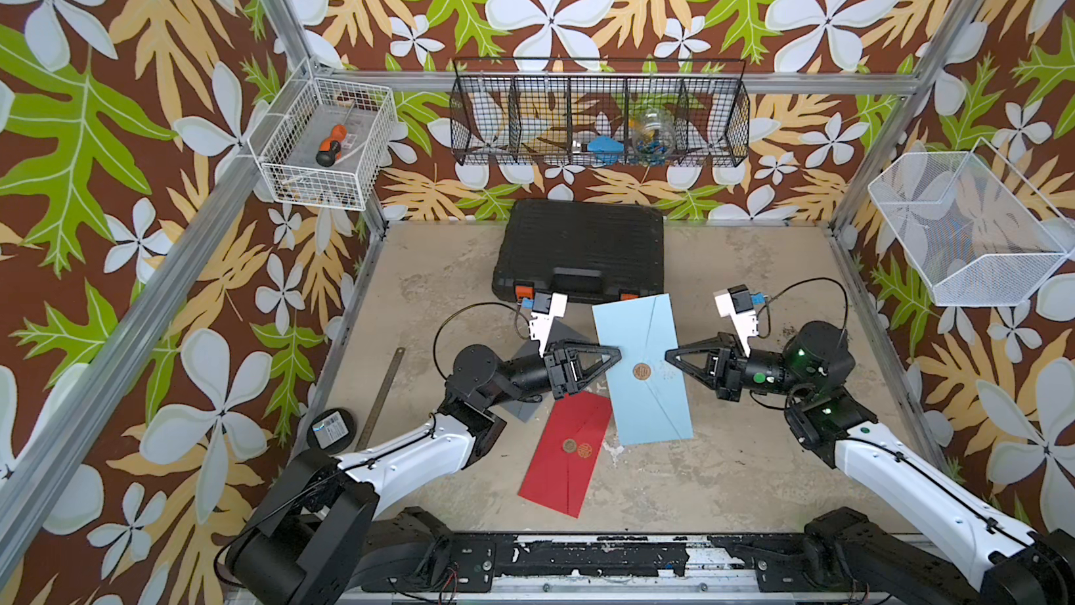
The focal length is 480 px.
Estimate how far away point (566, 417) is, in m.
0.909
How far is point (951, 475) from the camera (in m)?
0.895
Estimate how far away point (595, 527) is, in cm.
80.3
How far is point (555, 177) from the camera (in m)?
1.159
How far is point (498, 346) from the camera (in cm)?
101.7
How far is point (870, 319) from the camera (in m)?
1.103
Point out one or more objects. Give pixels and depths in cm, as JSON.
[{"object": "orange black screwdriver", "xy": [328, 148], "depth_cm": 81.1}, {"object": "black wire basket", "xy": [594, 111], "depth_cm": 99.3}, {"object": "black round tape measure", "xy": [331, 431], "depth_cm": 87.5}, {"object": "black base rail", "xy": [769, 563], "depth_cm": 74.9}, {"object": "blue object in basket", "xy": [607, 148], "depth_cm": 96.1}, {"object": "clear jar in basket", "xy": [654, 144], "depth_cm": 97.5}]
